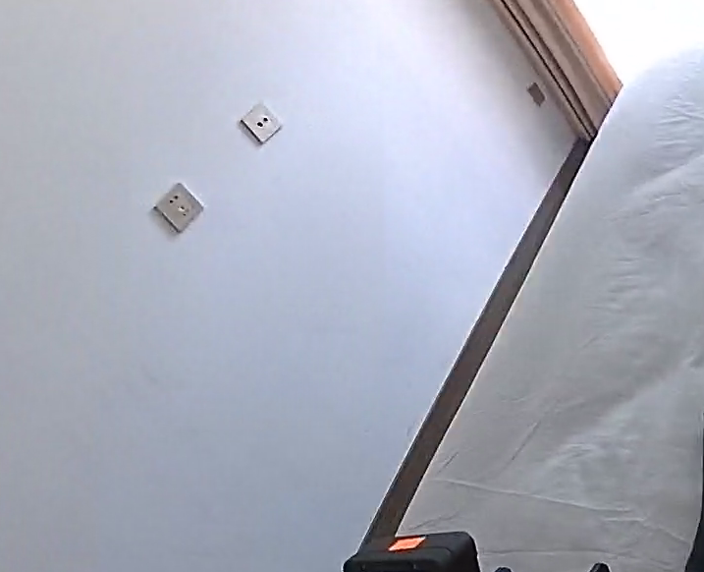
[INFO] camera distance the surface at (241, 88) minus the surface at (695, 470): 116 cm.
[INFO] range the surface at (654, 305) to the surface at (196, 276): 108 cm.
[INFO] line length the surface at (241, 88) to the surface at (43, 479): 109 cm.
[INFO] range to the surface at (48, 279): 121 cm.
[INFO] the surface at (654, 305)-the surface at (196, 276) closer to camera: The surface at (654, 305).
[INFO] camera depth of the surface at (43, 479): 111 cm.
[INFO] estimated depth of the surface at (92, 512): 116 cm.
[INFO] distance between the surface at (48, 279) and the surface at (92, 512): 50 cm.
